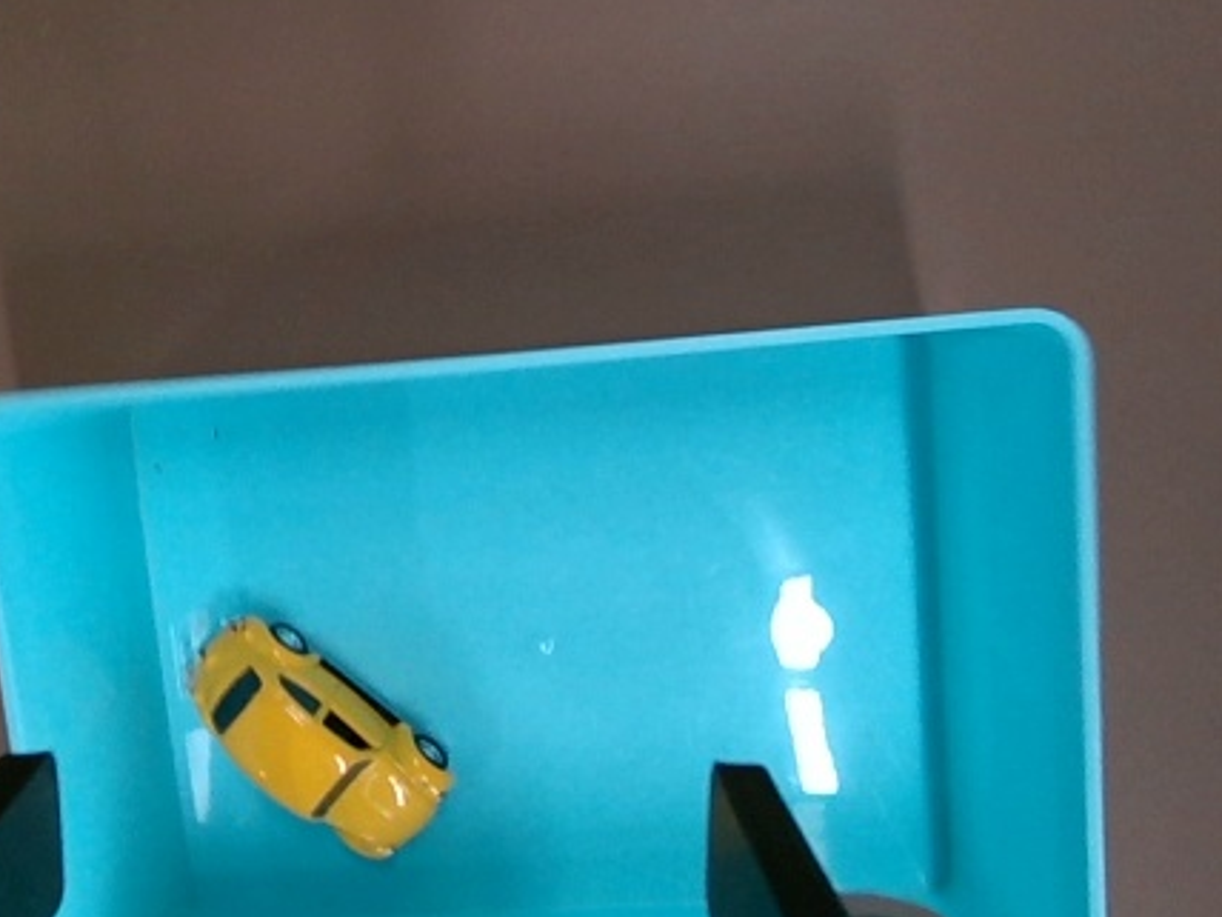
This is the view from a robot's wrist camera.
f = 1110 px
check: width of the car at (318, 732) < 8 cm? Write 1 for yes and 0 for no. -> 1
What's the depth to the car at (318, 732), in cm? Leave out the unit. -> 39.4
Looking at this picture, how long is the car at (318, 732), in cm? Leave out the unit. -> 10.3
